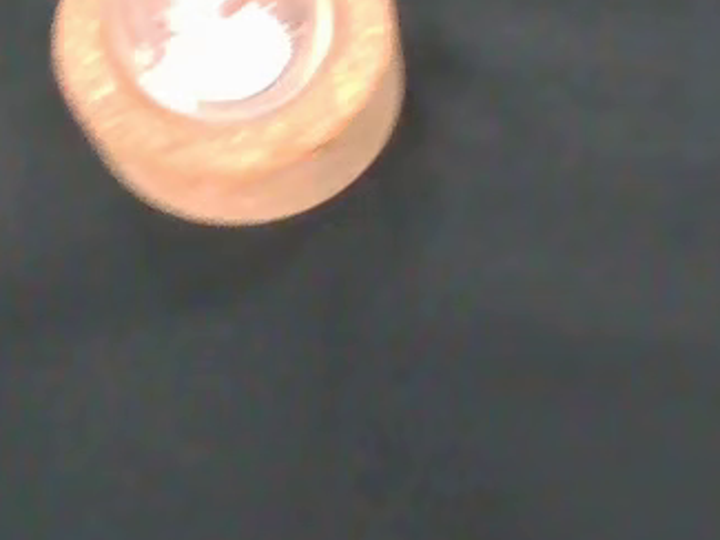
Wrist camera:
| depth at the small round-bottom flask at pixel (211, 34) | 0.307 m |
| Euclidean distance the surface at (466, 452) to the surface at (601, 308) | 0.048 m |
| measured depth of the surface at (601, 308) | 0.320 m |
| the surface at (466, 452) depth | 0.310 m |
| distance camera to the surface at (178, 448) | 0.316 m |
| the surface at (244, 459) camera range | 0.313 m |
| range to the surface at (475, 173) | 0.335 m |
